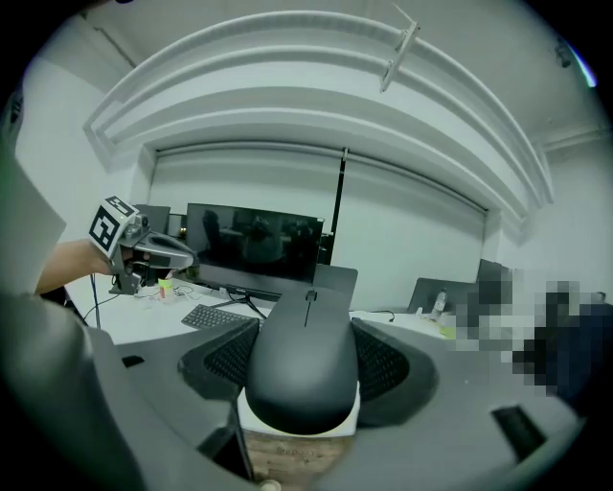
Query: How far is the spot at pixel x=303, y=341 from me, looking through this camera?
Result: 7.3cm
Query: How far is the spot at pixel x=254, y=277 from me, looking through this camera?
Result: 58.6cm
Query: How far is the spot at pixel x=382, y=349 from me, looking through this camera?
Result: 5.4cm
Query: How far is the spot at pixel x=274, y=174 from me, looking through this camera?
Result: 93.3cm
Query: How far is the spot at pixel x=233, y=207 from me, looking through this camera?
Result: 54.1cm
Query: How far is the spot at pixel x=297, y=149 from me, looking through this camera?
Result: 89.1cm
